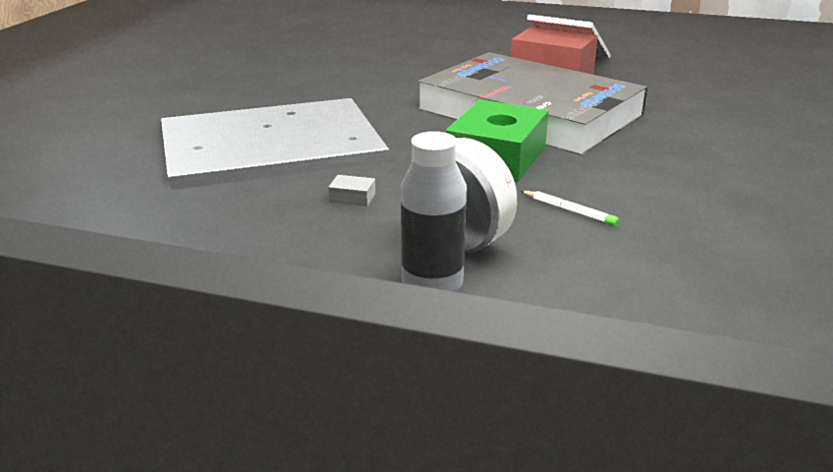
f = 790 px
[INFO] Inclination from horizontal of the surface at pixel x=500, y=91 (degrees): 0
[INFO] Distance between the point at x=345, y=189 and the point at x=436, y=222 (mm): 170
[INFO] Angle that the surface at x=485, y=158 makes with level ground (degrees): 29
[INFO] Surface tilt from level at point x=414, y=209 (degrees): 89
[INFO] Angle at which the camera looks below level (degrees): 29
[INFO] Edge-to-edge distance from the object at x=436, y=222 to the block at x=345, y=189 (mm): 107
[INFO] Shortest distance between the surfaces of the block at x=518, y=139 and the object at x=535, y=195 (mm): 26
